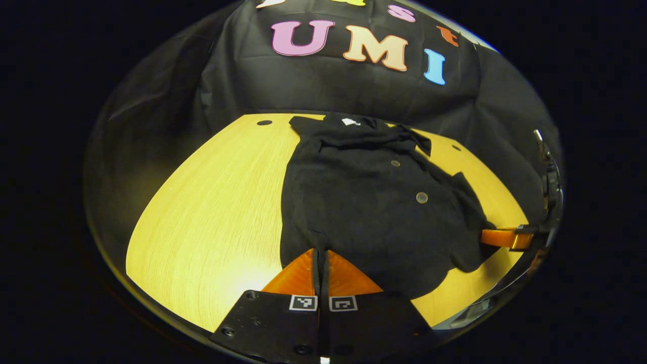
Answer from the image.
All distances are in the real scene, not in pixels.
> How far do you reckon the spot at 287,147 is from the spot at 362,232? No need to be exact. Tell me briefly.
258 mm
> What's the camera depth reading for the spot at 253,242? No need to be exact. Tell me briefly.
It's roughly 163 mm from the lens.
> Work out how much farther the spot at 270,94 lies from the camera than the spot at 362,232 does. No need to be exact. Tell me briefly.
Roughly 465 mm.
